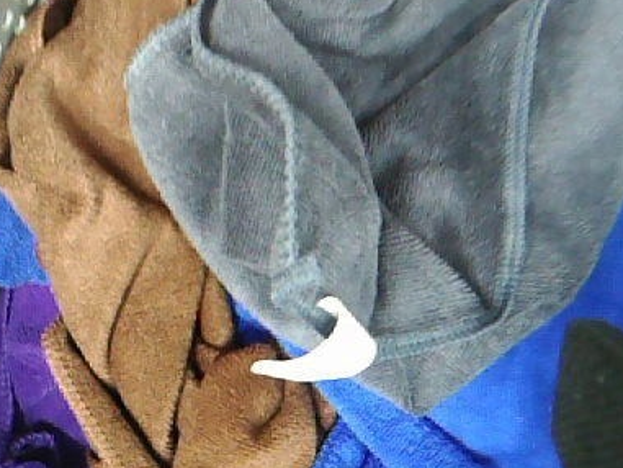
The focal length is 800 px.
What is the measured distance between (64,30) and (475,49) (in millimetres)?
130

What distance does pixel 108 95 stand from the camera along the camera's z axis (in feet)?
0.83

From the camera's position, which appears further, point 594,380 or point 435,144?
point 435,144

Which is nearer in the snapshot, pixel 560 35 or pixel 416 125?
pixel 560 35

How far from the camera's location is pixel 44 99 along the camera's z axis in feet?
0.81

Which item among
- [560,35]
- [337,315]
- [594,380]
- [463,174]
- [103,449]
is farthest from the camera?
[103,449]

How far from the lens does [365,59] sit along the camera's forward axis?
0.829 feet

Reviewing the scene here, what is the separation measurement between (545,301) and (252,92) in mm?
112

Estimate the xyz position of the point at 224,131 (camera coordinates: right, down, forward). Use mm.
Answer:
(-27, -31, 245)

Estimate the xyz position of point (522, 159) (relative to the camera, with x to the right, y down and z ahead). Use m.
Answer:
(0.059, -0.021, 0.229)

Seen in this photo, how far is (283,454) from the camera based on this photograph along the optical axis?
262 mm

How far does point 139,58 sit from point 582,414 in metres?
0.16

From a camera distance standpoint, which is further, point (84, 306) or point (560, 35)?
point (84, 306)

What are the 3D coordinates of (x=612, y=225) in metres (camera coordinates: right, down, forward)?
(0.089, -0.003, 0.248)

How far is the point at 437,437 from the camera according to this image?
272 millimetres

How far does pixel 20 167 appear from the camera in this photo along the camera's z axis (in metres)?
0.24

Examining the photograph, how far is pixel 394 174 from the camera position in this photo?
9.80 inches

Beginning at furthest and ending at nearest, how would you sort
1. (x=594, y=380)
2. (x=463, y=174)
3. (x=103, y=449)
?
(x=103, y=449) → (x=463, y=174) → (x=594, y=380)

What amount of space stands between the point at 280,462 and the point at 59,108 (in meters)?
0.13

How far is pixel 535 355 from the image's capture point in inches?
10.57

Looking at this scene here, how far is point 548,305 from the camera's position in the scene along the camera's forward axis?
0.25 m

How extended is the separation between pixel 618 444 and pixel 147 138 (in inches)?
6.66

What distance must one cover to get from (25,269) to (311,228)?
14.6cm
